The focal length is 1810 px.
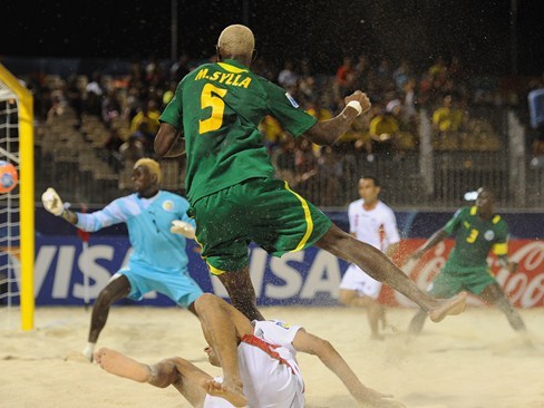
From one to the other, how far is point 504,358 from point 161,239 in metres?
3.47

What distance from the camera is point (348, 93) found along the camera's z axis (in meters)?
33.6

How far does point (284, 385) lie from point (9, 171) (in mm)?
8538

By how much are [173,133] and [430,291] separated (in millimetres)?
8650

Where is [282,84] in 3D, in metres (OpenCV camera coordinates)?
(0.20, -2.30, 34.76)

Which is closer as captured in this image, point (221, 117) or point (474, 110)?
point (221, 117)

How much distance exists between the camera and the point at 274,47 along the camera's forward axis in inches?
1545

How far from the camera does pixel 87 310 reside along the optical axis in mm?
25419

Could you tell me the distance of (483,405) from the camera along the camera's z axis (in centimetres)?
1193

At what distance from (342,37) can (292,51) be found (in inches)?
99.8

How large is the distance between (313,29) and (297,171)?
10.7m

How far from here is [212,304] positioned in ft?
28.9

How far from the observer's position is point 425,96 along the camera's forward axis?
33.4 m

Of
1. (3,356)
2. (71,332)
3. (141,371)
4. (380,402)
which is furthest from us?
(71,332)

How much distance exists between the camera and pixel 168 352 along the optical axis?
730 inches

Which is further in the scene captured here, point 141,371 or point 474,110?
point 474,110

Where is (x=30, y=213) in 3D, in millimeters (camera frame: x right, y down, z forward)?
(-2734, 107, 20463)

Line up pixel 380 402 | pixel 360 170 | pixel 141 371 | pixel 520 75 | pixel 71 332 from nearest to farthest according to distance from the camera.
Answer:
pixel 141 371, pixel 380 402, pixel 71 332, pixel 360 170, pixel 520 75

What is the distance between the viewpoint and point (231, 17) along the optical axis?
38523 millimetres

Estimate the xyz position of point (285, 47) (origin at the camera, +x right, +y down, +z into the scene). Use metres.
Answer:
(0.30, -3.37, 38.98)

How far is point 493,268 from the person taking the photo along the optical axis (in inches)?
998

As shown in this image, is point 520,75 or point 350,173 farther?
point 520,75

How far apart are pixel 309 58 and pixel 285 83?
8.48 ft
